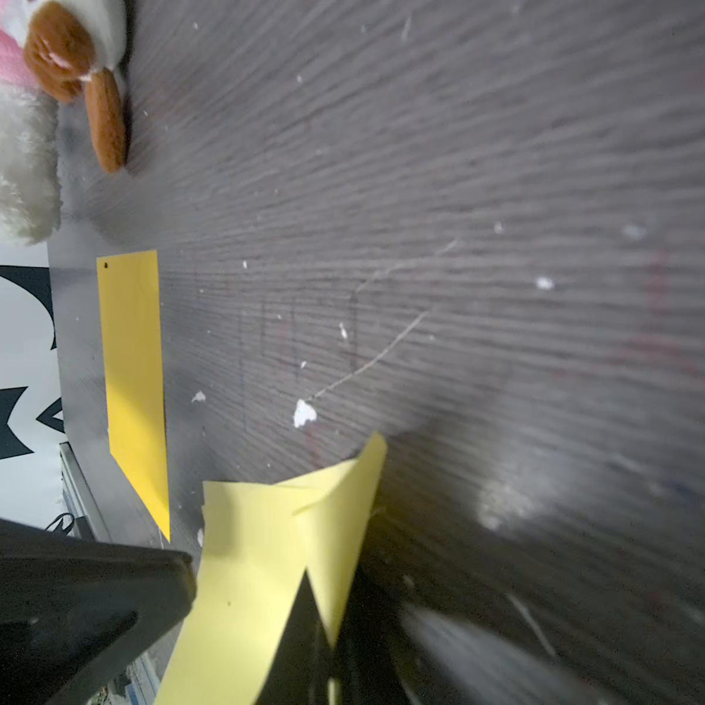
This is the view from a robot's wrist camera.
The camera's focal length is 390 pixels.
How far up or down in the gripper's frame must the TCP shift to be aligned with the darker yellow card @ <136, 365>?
Down 2.2 cm.
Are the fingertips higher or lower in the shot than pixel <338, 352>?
Lower.
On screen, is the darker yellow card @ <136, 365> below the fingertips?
No.
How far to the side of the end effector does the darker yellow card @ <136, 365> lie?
Left 12.4 cm.
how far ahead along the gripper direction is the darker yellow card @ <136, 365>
14.5 cm.
